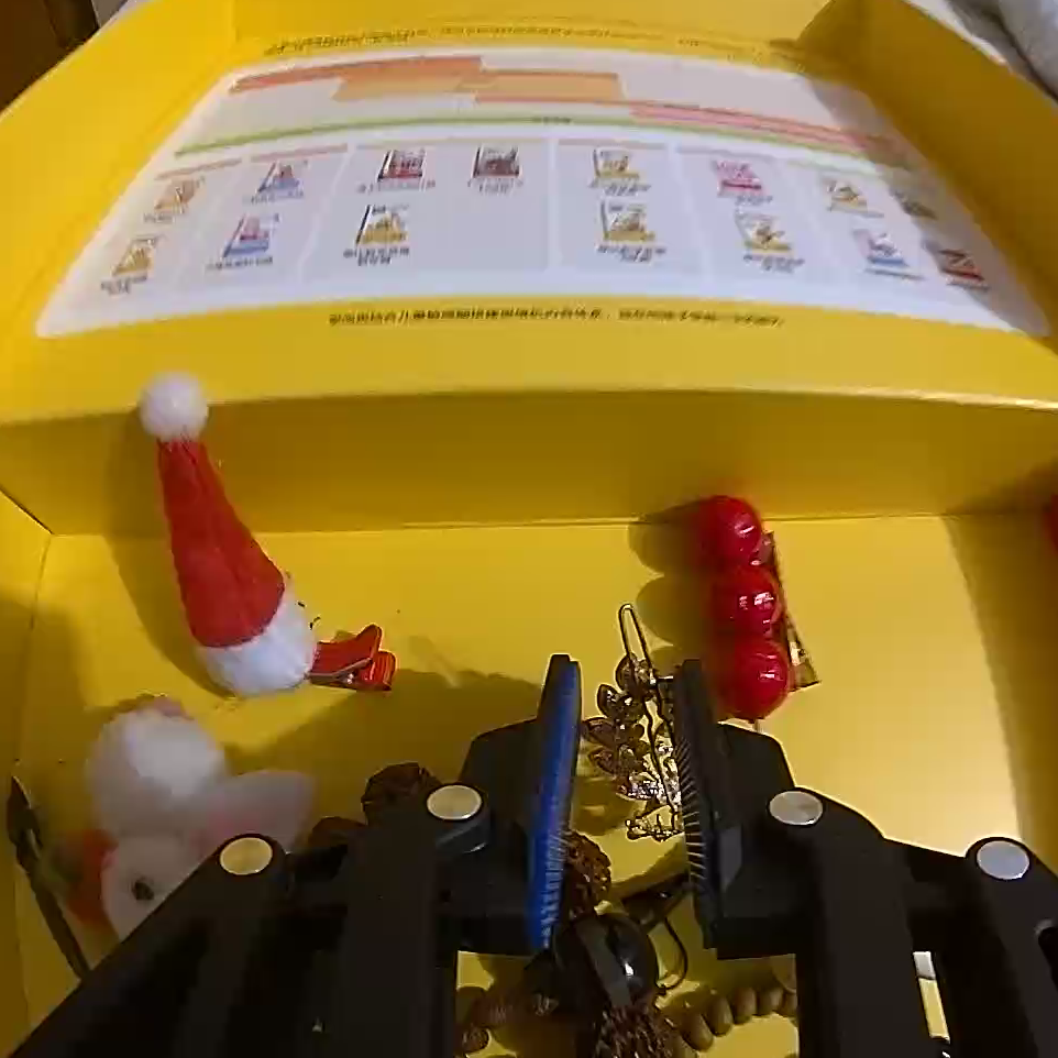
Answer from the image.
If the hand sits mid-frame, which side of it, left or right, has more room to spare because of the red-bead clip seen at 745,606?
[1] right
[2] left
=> [2] left
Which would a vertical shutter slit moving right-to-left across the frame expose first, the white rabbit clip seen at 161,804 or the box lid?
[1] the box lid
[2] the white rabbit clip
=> [1] the box lid
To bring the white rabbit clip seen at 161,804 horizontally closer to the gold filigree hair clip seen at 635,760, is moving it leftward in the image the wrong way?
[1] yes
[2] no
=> [1] yes
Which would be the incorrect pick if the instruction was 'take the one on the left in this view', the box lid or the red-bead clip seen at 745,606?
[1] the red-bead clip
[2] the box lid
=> [1] the red-bead clip
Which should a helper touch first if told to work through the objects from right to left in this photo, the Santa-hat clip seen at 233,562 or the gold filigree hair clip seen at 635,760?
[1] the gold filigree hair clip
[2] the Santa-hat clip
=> [1] the gold filigree hair clip
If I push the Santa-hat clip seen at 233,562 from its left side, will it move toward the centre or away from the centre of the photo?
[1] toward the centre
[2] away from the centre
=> [1] toward the centre
